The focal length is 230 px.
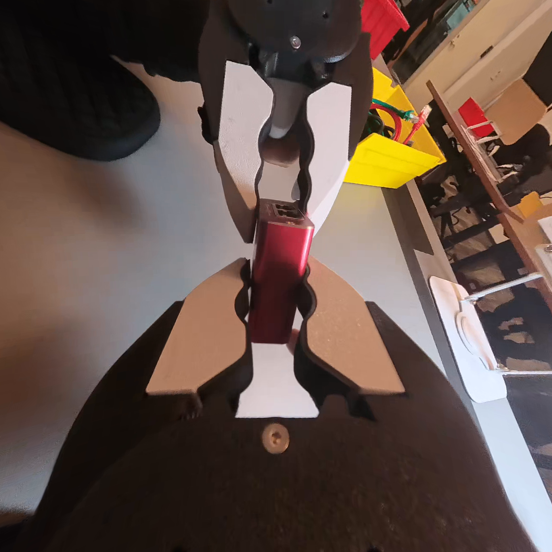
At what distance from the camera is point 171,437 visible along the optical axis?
1.95 inches

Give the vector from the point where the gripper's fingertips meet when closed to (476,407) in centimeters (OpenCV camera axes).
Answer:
(32.5, 22.1, 23.0)

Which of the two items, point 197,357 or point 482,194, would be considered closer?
point 197,357

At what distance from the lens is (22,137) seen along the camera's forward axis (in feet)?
0.59

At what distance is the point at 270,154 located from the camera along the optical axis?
7.01 inches

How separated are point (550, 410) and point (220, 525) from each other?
7.094 ft

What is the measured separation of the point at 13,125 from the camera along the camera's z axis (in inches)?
7.03

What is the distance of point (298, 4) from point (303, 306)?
0.15m

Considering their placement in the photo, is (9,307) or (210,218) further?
(210,218)

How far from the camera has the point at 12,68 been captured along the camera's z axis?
179 mm

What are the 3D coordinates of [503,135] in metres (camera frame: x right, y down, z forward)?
(1.517, -0.933, 1.542)

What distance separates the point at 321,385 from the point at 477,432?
0.04 meters

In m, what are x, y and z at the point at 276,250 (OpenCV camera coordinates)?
(0.000, -0.011, 0.098)

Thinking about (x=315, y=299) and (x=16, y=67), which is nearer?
(x=315, y=299)

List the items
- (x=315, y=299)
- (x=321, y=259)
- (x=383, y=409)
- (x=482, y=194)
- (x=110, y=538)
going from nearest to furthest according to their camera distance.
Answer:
1. (x=110, y=538)
2. (x=383, y=409)
3. (x=315, y=299)
4. (x=321, y=259)
5. (x=482, y=194)

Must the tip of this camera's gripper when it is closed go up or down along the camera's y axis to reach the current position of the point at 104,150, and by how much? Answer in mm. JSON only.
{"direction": "up", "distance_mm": 102}

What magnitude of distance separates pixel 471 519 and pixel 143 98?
340 mm

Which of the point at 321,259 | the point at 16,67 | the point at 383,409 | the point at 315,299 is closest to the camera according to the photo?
the point at 383,409

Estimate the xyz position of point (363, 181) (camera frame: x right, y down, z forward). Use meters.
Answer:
(0.171, -0.184, 0.453)

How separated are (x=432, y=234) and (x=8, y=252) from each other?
699mm

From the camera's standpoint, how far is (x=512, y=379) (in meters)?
1.07

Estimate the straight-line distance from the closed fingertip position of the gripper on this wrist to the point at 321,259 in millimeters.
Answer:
182

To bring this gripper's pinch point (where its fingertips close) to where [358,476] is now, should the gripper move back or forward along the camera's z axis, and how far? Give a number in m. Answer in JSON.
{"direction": "back", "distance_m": 0.100}

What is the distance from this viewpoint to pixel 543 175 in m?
1.69

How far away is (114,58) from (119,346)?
314 mm

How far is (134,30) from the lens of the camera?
7.68 inches

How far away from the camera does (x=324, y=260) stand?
1.039ft
